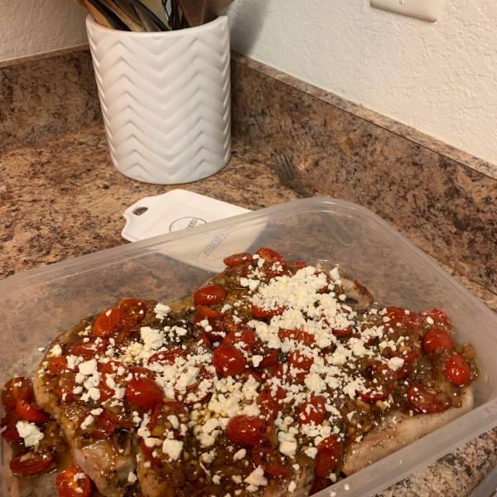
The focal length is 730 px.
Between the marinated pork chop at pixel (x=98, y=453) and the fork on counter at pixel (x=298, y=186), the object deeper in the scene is the fork on counter.
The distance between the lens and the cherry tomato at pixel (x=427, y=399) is 475 mm.
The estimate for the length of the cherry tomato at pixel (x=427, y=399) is 28 mm.
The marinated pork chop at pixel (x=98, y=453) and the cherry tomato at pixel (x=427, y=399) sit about 212 mm from each other.
